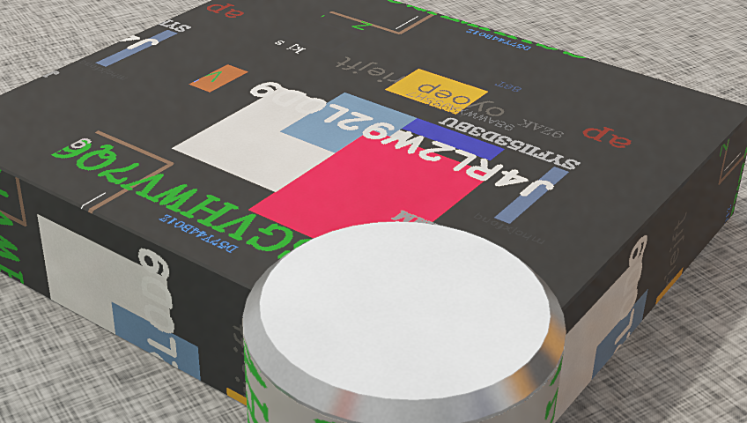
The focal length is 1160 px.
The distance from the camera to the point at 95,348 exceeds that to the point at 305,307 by 15.6 cm.
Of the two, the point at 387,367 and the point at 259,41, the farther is the point at 259,41.
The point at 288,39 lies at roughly 51.9 cm from the camera.
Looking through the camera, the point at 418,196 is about 41.0 cm away.
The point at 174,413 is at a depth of 39.0 cm.
